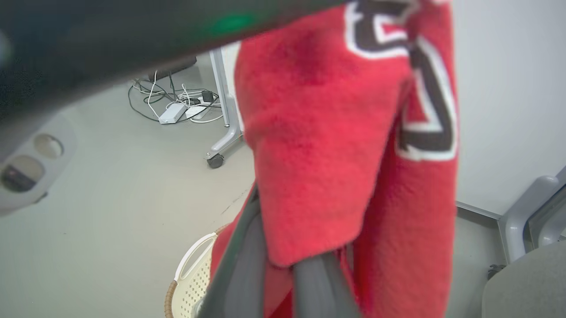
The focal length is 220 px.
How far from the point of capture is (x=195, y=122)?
115.8 cm

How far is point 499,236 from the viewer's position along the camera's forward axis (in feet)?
1.84

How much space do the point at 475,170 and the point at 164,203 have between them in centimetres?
93.6

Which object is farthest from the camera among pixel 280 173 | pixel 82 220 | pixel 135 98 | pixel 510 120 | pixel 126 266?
pixel 135 98

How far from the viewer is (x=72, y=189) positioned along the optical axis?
80.9 cm

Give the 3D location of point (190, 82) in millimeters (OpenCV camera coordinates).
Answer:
(-684, -559, 1613)

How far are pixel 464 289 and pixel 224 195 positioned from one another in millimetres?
723

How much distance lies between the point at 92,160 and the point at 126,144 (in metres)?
0.15

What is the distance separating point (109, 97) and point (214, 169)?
1.21 metres

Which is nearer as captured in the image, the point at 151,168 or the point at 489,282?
the point at 489,282

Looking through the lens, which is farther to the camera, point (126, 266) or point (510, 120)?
point (126, 266)

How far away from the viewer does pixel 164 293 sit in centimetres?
52.4

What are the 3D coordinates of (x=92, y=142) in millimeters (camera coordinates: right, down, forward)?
(-949, -72, 1054)

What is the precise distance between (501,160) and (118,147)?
139.9cm

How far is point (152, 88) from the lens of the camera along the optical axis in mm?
1528

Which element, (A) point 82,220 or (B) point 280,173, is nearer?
(B) point 280,173

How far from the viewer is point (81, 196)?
0.78 m

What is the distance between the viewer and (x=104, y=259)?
0.59 metres

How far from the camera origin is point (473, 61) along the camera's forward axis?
1.386ft

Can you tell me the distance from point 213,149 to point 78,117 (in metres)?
1.08

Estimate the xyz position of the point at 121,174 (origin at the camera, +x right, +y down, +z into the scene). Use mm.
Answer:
(-652, 70, 868)

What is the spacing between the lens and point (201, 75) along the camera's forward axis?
5.638 ft

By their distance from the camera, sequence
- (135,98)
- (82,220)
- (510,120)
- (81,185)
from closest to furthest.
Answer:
(510,120) → (82,220) → (81,185) → (135,98)
